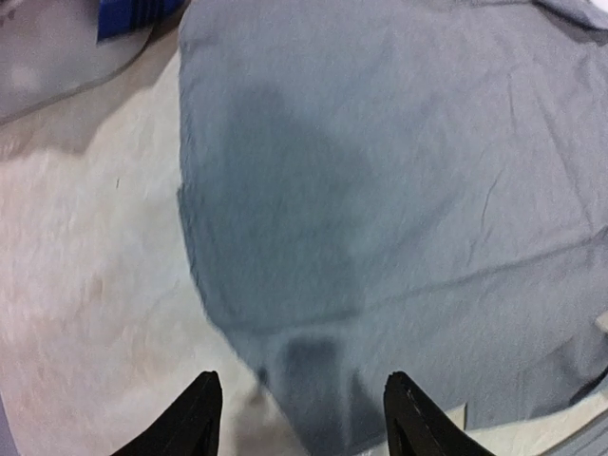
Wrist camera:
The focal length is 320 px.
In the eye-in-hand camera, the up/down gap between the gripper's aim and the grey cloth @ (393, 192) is 11 millimeters up.
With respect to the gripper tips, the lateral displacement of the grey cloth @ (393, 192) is 67 millimeters to the right.
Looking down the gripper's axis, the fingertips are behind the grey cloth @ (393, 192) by 157 millimeters.
